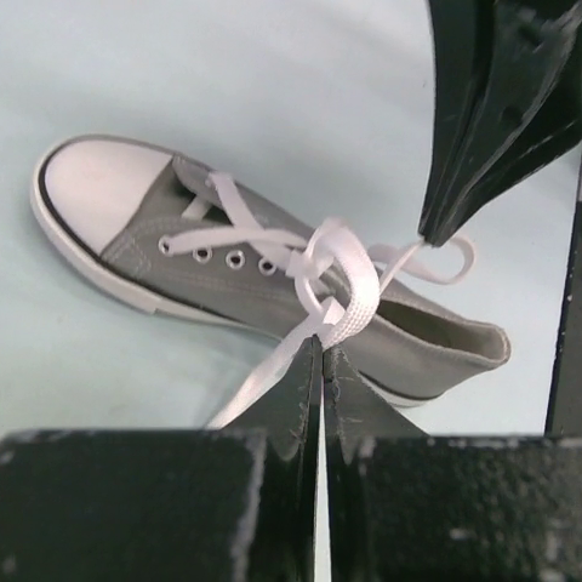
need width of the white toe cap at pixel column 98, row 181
49 mm.
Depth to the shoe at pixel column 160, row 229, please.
226 mm.
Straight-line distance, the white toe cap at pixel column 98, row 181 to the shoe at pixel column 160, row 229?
40 mm.
